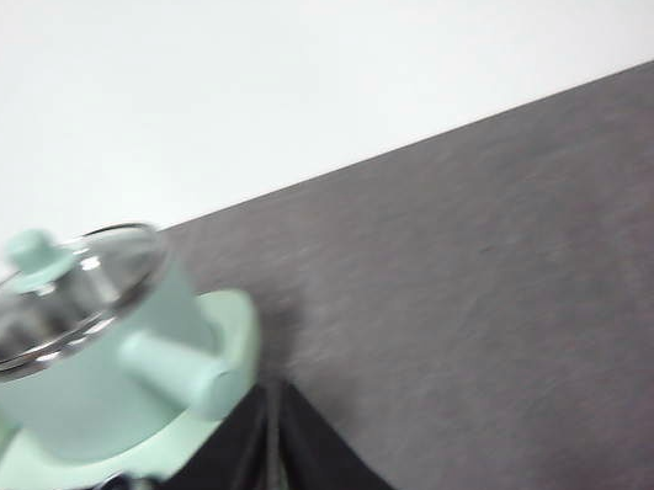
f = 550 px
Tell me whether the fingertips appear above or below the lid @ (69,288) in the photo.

Below.

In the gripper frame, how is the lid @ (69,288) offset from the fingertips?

Left by 13.4cm, down by 7.4cm and forward by 23.7cm.

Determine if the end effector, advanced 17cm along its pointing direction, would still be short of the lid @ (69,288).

Yes.

